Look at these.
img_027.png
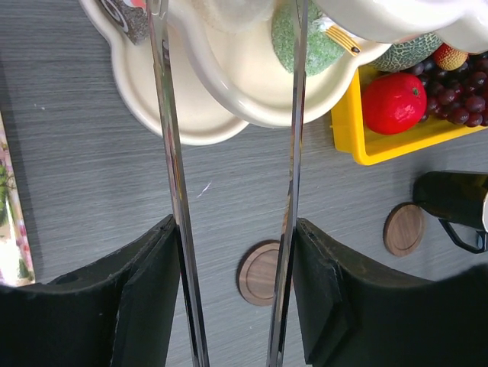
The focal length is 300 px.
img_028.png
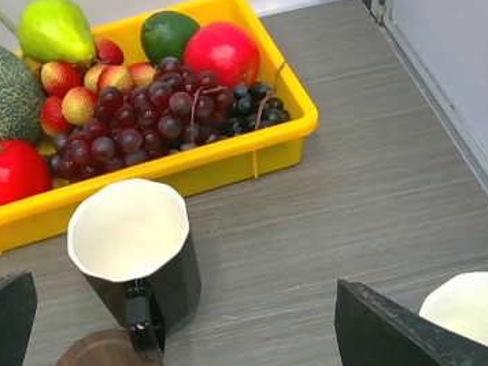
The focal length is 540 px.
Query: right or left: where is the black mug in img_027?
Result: right
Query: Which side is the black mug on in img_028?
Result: left
